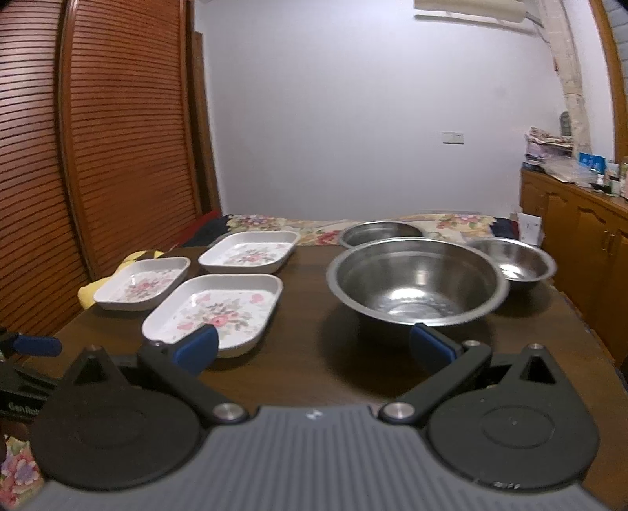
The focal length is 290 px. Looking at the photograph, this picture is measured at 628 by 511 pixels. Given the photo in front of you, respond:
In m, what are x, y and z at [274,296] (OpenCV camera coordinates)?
(-0.049, 0.046, 0.343)

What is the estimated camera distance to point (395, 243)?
1.100 ft

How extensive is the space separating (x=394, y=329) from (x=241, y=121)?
2.403 m

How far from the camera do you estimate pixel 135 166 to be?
95.1cm

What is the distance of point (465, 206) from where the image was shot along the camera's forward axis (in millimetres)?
2055

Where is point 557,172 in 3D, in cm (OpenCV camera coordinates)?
(150.8, -53.3, 127.6)

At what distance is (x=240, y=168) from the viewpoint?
2353 mm

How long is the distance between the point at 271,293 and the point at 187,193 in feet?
3.854

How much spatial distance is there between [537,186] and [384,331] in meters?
2.089

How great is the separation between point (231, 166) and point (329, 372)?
242.2cm

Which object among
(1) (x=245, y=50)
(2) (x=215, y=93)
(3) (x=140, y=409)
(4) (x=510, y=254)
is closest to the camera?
(3) (x=140, y=409)

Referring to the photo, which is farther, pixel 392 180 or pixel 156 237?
pixel 392 180

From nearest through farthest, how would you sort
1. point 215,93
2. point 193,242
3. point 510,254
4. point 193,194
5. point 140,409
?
1. point 140,409
2. point 510,254
3. point 193,242
4. point 193,194
5. point 215,93

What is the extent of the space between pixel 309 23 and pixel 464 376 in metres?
2.500

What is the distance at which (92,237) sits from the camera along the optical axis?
0.773 m

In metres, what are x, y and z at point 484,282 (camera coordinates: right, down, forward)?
(0.166, 0.024, 0.252)

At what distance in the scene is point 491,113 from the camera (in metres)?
1.707

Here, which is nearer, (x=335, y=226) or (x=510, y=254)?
(x=510, y=254)

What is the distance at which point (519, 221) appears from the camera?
1.710 m

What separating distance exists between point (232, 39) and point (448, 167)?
6.788ft

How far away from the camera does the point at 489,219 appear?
1.283 meters

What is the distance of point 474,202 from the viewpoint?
2.023m

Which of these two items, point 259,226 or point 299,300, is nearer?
point 299,300
